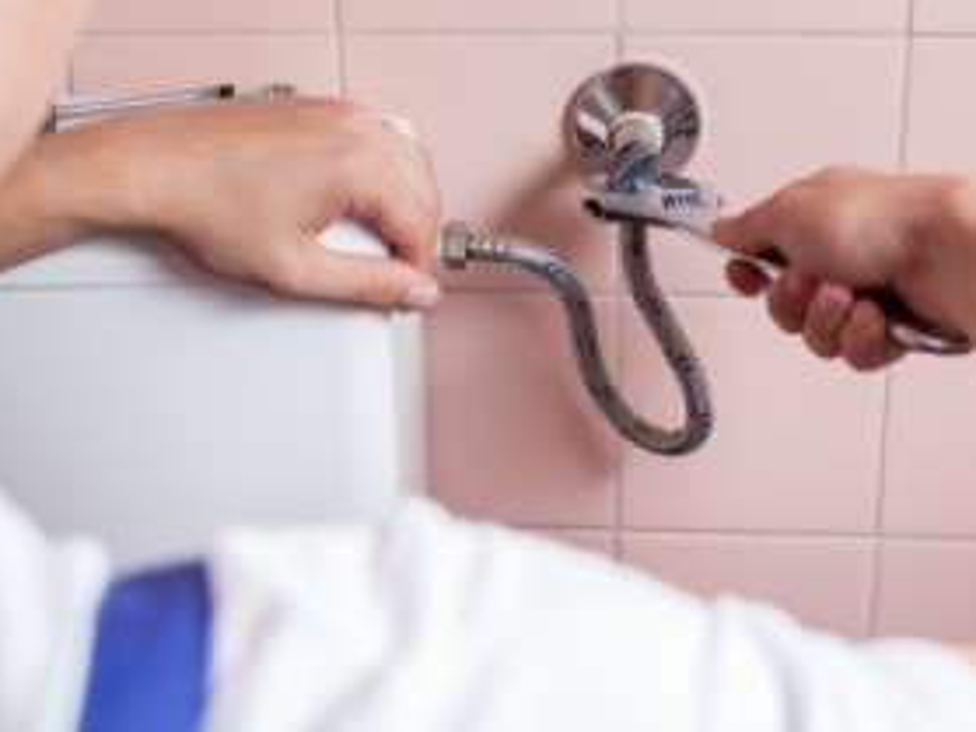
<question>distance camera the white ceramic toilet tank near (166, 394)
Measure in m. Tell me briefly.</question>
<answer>The range from the camera to the white ceramic toilet tank near (166, 394) is 1.027m.</answer>
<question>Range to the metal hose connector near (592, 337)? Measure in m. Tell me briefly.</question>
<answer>In this image, the depth of the metal hose connector near (592, 337) is roughly 1.151m.</answer>
